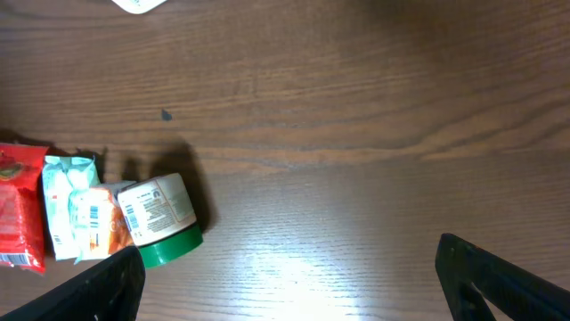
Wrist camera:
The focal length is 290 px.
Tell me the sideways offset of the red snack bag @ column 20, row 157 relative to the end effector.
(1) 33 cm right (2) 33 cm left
(2) 33 cm left
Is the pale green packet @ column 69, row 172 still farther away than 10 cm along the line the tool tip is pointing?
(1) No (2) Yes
(2) Yes
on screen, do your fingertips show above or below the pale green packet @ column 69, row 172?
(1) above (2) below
(2) below
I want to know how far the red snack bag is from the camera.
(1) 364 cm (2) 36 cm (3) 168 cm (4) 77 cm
(2) 36 cm
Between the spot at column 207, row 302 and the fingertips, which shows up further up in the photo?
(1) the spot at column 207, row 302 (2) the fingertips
(2) the fingertips
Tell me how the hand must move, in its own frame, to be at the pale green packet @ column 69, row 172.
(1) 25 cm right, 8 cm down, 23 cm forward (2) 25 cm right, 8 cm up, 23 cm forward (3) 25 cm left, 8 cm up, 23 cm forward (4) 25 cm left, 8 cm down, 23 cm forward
(4) 25 cm left, 8 cm down, 23 cm forward
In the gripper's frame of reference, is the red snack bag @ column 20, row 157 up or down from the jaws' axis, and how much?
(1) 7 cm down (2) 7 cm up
(1) 7 cm down
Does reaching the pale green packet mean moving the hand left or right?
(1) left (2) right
(1) left
